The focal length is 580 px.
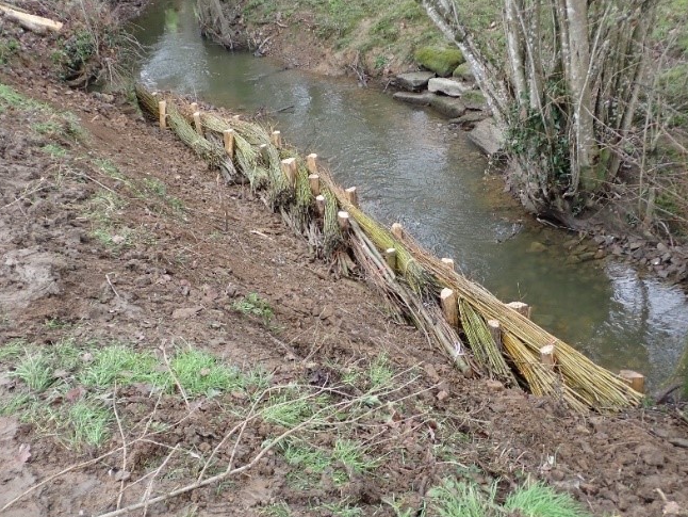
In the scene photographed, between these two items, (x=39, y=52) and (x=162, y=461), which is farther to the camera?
(x=39, y=52)

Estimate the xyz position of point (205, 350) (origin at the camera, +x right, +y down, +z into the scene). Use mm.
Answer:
(-831, 547, 3439)

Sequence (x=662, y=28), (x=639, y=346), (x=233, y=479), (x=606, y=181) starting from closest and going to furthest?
(x=233, y=479)
(x=639, y=346)
(x=606, y=181)
(x=662, y=28)

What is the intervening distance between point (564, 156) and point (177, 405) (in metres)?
5.61

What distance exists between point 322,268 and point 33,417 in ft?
10.4

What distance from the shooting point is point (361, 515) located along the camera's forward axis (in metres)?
2.47

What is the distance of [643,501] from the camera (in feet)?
9.56

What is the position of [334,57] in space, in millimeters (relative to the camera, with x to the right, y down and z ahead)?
(-205, -4463, 12851)

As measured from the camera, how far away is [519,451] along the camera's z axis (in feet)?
10.3

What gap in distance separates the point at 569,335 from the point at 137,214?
4149 millimetres

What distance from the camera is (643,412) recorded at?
12.3ft

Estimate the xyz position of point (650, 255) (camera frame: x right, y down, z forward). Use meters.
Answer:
(3.30, -0.03, 6.34)

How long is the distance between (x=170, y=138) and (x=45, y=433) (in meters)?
6.39

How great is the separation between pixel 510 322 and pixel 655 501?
1.65 m

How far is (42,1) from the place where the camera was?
983cm

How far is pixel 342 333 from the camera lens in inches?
165

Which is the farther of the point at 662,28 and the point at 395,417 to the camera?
the point at 662,28

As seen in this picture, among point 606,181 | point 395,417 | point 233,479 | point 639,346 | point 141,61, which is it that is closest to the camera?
point 233,479

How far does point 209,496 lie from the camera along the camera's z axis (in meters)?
2.47

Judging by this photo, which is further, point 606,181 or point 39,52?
point 39,52

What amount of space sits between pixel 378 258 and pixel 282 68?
30.7 ft

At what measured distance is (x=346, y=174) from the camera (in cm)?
853

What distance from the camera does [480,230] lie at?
7.17 m
